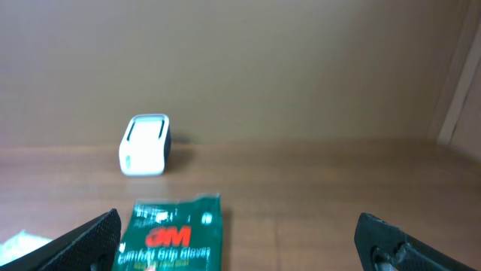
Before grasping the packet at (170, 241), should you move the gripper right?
No
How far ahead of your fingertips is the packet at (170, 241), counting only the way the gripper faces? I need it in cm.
15.6
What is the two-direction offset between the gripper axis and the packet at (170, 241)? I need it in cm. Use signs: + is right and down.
[-8.8, 18.5]
